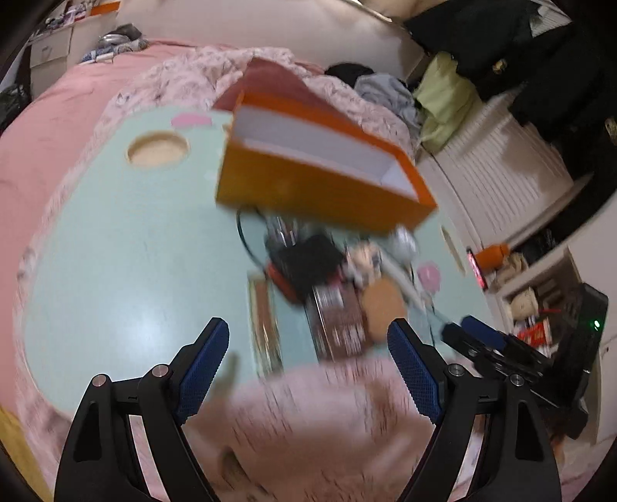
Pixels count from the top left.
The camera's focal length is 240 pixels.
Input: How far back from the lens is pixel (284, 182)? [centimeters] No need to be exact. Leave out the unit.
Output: 19
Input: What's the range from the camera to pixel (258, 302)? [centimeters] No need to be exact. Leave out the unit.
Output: 16
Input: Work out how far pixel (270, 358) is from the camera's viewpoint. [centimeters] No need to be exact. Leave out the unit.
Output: 14
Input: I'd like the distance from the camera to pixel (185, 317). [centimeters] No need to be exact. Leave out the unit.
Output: 14
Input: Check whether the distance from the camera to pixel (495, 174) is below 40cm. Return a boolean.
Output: false
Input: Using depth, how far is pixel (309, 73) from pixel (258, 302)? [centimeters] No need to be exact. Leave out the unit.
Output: 104
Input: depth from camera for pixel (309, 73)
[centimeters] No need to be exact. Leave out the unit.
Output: 79
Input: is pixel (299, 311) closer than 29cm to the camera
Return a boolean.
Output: true
